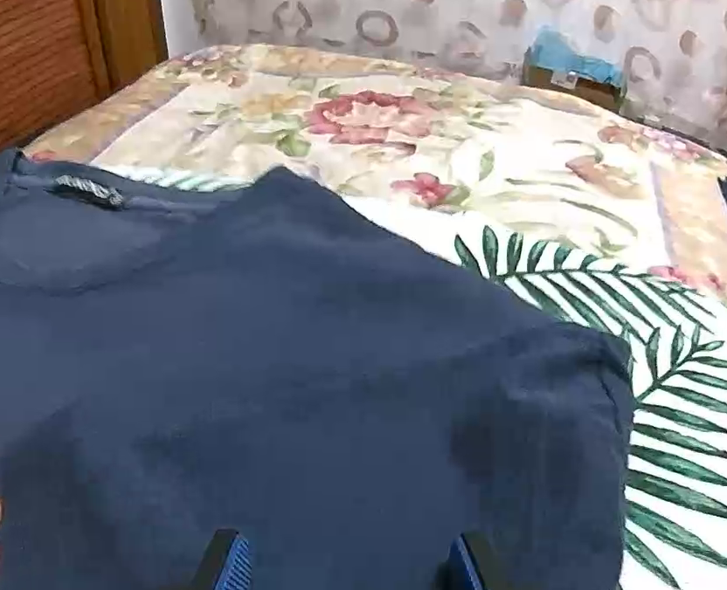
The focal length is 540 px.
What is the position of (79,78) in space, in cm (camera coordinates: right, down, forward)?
(-61.7, -51.6, 104.0)

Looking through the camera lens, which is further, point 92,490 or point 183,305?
point 183,305

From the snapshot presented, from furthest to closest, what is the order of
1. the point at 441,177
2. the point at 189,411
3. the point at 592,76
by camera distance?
the point at 592,76
the point at 441,177
the point at 189,411

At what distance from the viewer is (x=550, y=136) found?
3.204 ft

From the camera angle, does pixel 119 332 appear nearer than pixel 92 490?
No

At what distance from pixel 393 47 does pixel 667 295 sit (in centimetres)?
176.5

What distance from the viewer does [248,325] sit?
0.176m

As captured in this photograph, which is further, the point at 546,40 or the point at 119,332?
the point at 546,40

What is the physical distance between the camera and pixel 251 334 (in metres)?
0.173

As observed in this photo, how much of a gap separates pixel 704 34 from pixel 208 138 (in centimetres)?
150.3

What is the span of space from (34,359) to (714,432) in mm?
242

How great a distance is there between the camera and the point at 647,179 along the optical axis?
87.0 centimetres

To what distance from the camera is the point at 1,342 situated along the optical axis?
17.6 centimetres

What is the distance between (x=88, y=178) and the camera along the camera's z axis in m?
0.257

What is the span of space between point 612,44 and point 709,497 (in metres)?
1.746

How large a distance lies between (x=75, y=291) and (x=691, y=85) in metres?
1.844

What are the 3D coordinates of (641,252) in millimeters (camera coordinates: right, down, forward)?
(388, -74, 701)

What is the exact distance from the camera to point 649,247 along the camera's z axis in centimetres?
71.1

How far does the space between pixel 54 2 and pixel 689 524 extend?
127.3cm

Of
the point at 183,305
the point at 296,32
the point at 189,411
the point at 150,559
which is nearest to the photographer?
the point at 150,559

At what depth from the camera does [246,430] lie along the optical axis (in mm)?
143

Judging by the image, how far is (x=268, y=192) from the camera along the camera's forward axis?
0.225 m

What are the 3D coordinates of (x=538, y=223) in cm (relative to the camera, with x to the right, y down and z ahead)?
(24.2, -10.6, 73.8)
